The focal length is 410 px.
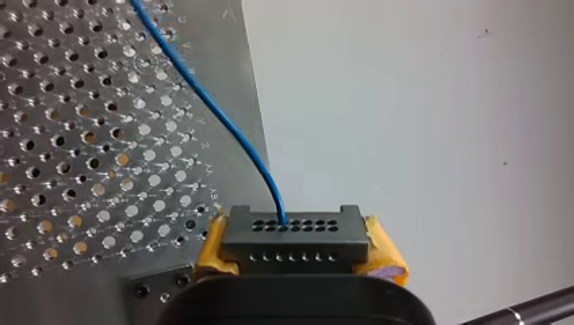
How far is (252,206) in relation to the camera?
33.7 cm

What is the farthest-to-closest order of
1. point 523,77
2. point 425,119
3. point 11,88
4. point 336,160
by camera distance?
point 523,77 → point 425,119 → point 336,160 → point 11,88

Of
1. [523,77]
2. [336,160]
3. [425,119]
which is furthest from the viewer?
[523,77]

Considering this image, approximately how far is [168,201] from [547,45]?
44.6 cm

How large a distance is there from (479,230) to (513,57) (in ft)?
0.635

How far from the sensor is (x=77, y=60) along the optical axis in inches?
11.76

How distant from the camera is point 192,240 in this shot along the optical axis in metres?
0.323

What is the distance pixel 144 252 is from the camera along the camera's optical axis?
31.3 cm

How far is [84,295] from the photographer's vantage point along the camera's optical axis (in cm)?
30.1

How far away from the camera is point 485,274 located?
0.447 metres

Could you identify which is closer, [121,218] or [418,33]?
[121,218]

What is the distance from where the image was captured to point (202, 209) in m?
0.325

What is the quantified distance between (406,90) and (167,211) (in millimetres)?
257

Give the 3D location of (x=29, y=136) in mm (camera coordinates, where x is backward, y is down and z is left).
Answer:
(-290, -27, 184)

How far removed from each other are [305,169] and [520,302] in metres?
0.304

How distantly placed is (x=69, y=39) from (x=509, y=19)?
1.419 feet

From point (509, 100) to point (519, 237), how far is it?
0.500 ft

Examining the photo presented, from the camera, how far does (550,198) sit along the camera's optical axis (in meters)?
0.469

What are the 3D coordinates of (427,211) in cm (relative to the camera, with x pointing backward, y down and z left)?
(-42.2, 3.9, -14.3)

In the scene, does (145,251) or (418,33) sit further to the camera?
(418,33)

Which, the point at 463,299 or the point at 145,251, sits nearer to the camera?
the point at 145,251

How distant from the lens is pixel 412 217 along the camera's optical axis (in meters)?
0.417

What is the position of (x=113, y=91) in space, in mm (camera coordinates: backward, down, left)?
(-305, -62, 131)
